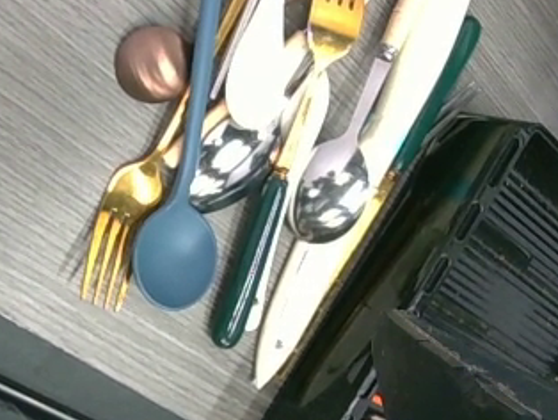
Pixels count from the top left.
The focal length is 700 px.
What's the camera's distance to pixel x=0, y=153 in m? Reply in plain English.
Measured from the camera, pixel x=0, y=153 is 0.254 m away.
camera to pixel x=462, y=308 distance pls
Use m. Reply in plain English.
The photo places pixel x=462, y=308 at a depth of 0.398 m.
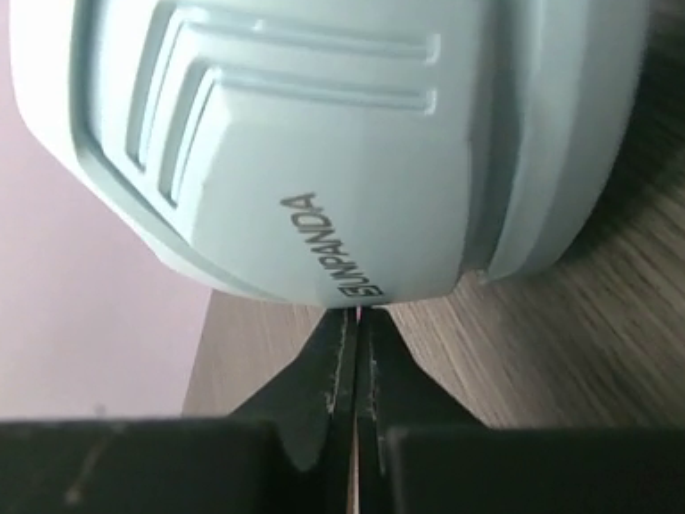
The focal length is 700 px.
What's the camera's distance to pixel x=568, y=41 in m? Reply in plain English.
Measured from the camera, pixel x=568, y=41 is 0.074 m away.
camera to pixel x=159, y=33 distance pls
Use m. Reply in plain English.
The photo places pixel x=159, y=33 at a depth of 0.076 m.
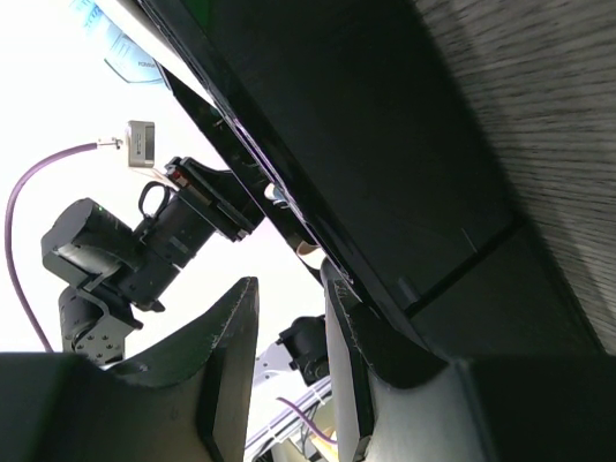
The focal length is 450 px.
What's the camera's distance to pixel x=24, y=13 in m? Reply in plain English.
Measured from the camera, pixel x=24, y=13 is 0.764 m away.
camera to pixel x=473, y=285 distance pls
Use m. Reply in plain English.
The photo places pixel x=473, y=285 at a depth of 0.129 m.
